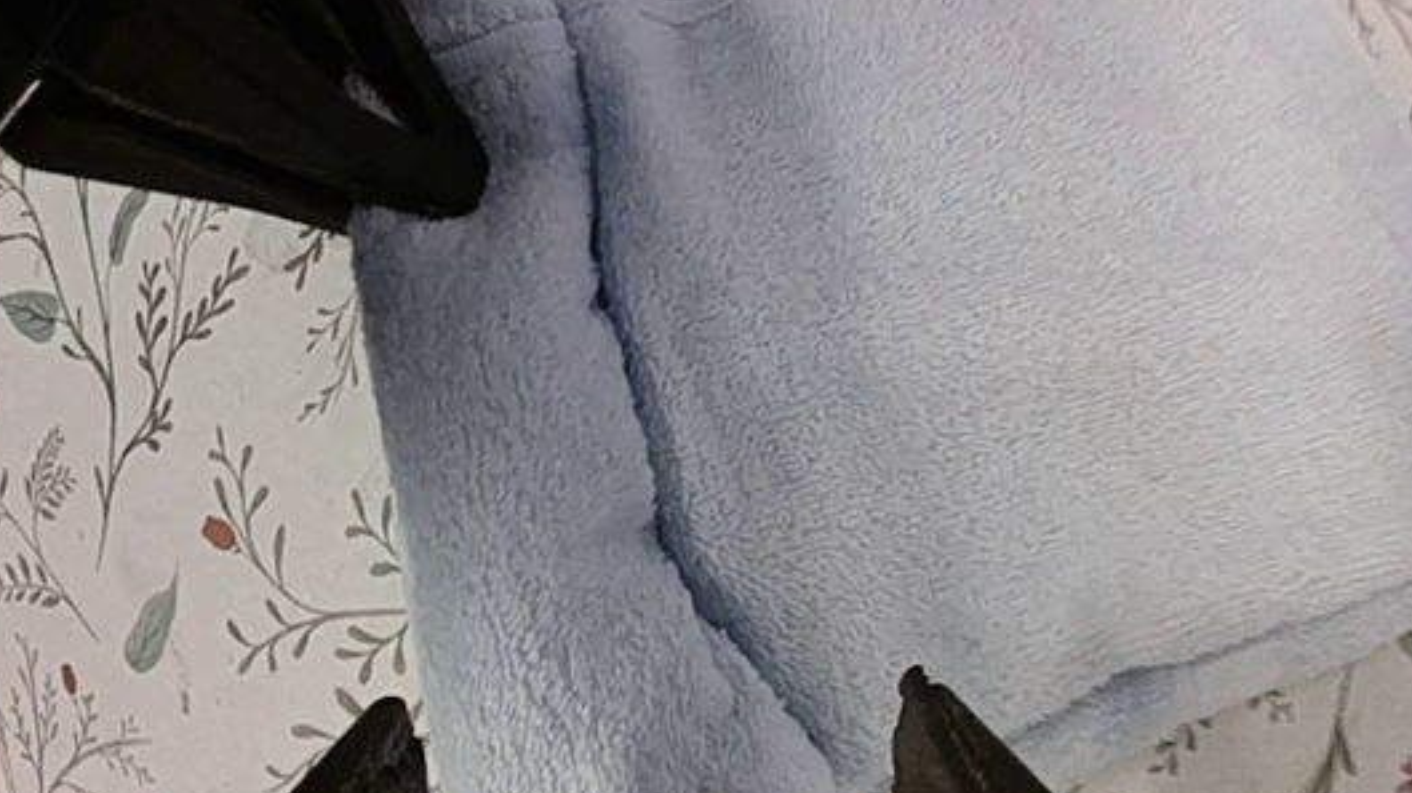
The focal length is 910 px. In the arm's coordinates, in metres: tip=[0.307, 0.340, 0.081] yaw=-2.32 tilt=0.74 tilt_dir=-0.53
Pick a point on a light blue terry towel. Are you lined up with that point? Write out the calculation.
Light blue terry towel: pixel (959, 284)
Spot straight below the gripper: (705, 683)
Gap right in the picture ≈ 0.045 m
Gap up in the picture ≈ 0.064 m
Picture right, in the arm's axes = (cos(yaw), sin(yaw)) = (cos(-2.32), sin(-2.32)) = (-0.681, -0.732)
Picture up, in the arm's axes = (-sin(yaw), cos(yaw)) = (0.732, -0.681)
Move = gap right · picture right + gap up · picture up = 0.045 · (-0.681, -0.732) + 0.064 · (0.732, -0.681) = (0.016, -0.077) m
Goal = tip + move = (0.307, 0.340) + (0.016, -0.077) = (0.323, 0.263) m
Distance to move = √(0.016² + (-0.077)²) = 0.079 m
Lined up (within 0.02 m)? 0.079 ≥ 0.02, so no
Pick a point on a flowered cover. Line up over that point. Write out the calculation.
Flowered cover: pixel (177, 532)
Spot straight below the gripper: (705, 683)
Gap right in the picture ≈ -0.132 m
Gap up in the picture ≈ 0.020 m
Picture right, in the arm's axes = (cos(yaw), sin(yaw)) = (cos(-2.32), sin(-2.32)) = (-0.681, -0.732)
Picture up, in the arm's axes = (-sin(yaw), cos(yaw)) = (0.732, -0.681)
Move = gap right · picture right + gap up · picture up = -0.132 · (-0.681, -0.732) + 0.020 · (0.732, -0.681) = (0.105, 0.083) m
Goal = tip + move = (0.307, 0.340) + (0.105, 0.083) = (0.412, 0.423) m
Distance to move = √(0.105² + 0.083²) = 0.134 m
Already lined up (within 0.02 m)? 0.134 ≥ 0.02, so no
